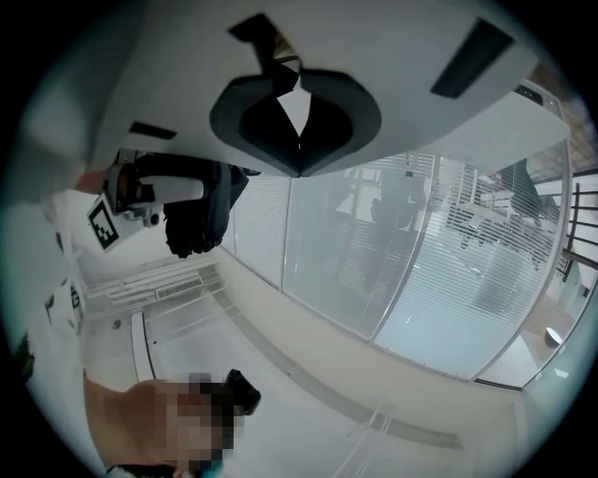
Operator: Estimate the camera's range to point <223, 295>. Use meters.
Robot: approximately 2.98 m
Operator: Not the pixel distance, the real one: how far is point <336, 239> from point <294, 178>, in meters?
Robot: approximately 0.67 m
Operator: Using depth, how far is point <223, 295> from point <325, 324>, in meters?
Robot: approximately 2.68 m
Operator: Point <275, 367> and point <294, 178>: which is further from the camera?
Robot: point <275, 367>
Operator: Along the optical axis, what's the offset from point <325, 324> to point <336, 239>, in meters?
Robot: approximately -0.22 m
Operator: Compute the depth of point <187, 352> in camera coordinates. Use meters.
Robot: approximately 1.53 m
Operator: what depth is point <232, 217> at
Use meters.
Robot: approximately 2.12 m
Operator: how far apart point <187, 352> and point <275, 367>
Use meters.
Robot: approximately 1.44 m
